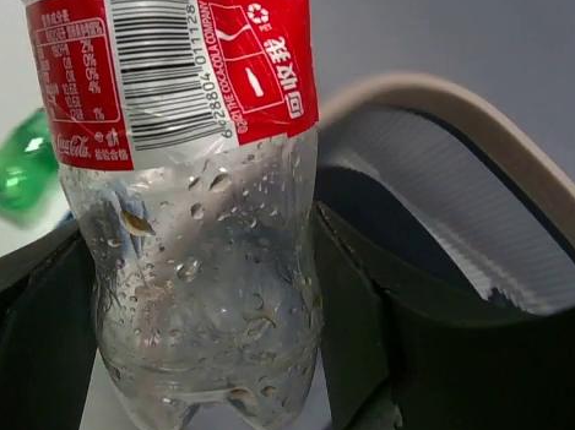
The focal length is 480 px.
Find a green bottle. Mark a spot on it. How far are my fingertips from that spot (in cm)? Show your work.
Where the fingertips would meet: pixel (212, 212), depth ≈ 14.9 cm
Green bottle: pixel (14, 179), depth ≈ 43.9 cm
Ahead = object depth − fingertip depth = 43.9 − 14.9 = 29.0 cm
Right of the fingertips ≈ -19.5 cm
Down from the fingertips ≈ 0.2 cm
Distance = √(ahead² + right² + down²) = √(29.0² + (-19.5)² + 0.2²) = 34.9 cm
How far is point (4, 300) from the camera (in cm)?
7.7
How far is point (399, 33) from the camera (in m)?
0.47
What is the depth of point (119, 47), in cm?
9.5
